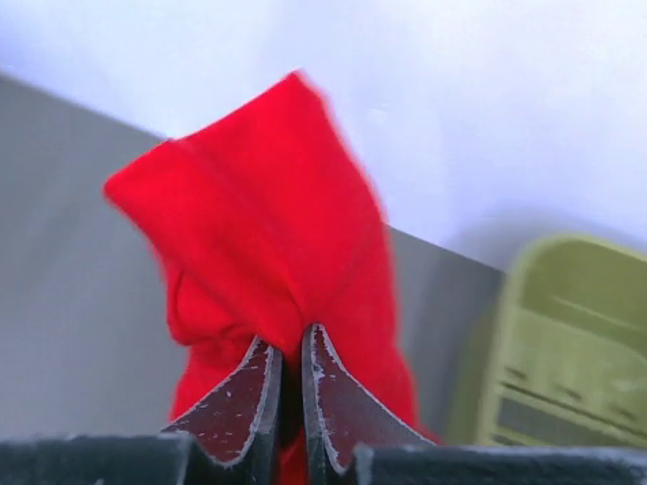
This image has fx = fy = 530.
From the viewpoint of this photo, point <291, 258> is 14.8 centimetres away.
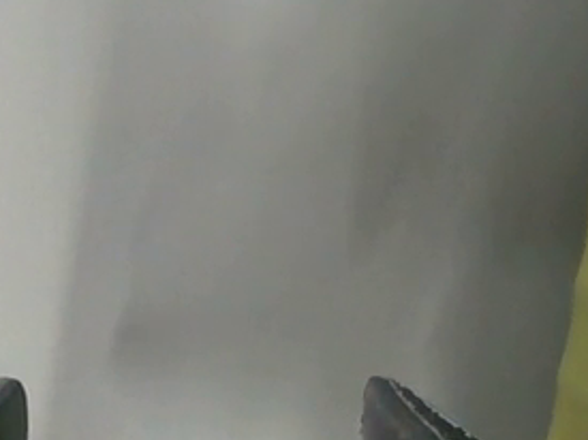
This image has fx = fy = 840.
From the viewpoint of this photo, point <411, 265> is 17.3 centimetres away.
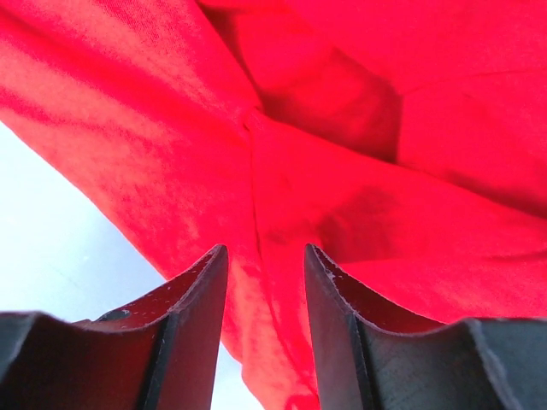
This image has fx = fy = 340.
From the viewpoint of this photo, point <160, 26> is 12.4 centimetres away.
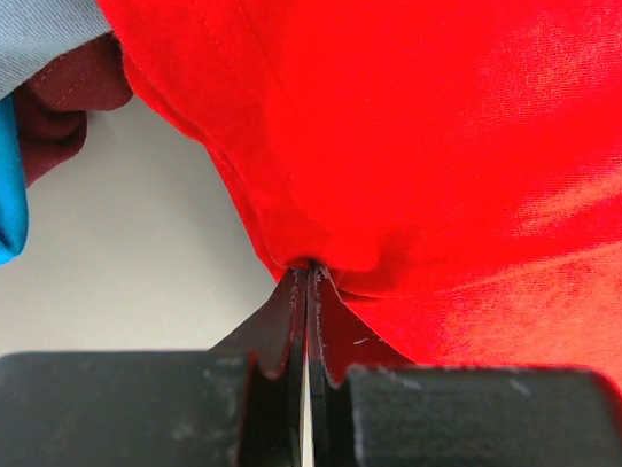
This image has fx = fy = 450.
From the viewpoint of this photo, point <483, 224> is 13.1 centimetres away.
